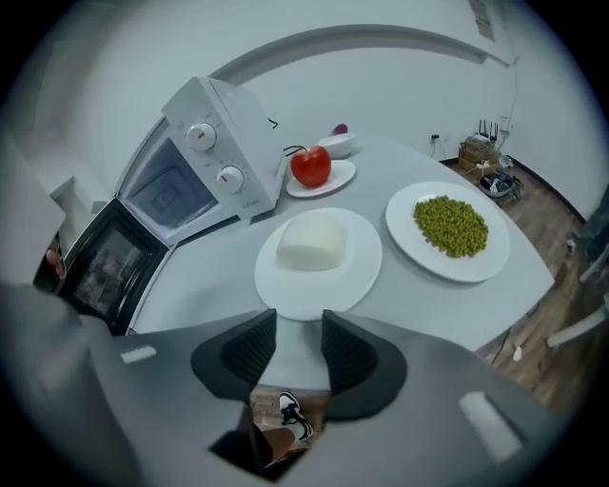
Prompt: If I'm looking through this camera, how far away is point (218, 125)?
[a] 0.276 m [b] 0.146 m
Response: b

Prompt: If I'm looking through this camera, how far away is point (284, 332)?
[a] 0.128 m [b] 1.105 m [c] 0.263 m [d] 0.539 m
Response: a

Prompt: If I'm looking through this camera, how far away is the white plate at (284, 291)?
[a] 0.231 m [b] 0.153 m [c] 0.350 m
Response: b

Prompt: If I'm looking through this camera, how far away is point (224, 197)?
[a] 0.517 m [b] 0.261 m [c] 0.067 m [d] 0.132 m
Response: b

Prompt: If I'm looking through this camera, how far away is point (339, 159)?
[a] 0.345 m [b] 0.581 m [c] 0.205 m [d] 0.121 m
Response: a

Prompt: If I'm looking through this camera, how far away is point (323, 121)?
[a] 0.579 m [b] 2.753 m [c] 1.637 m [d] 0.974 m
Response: d

